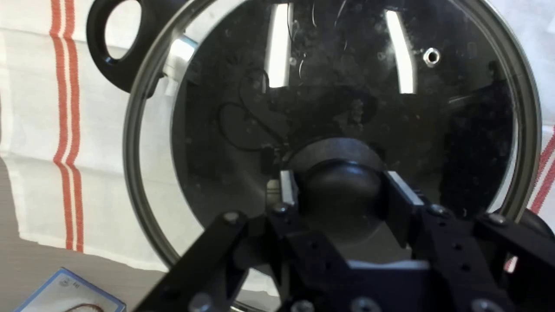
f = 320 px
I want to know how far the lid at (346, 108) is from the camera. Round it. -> The camera is 20 centimeters from the lid at (346, 108).
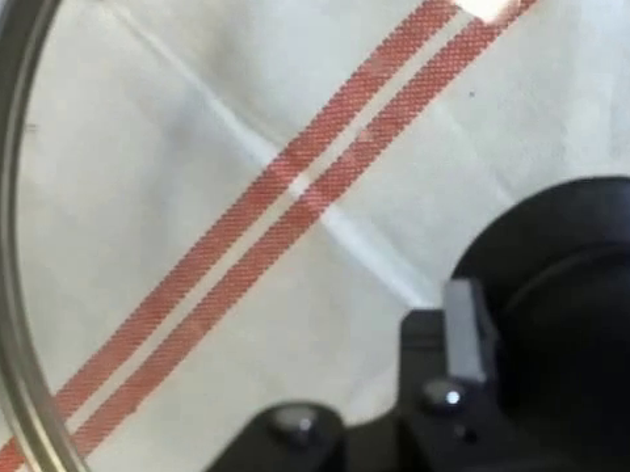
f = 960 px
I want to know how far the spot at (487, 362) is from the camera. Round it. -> The camera is 14 centimeters from the spot at (487, 362).
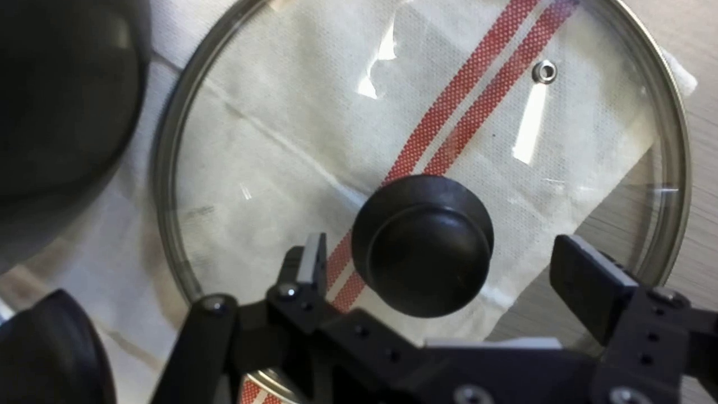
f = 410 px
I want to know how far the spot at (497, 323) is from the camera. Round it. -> The camera is 22 centimeters from the spot at (497, 323).
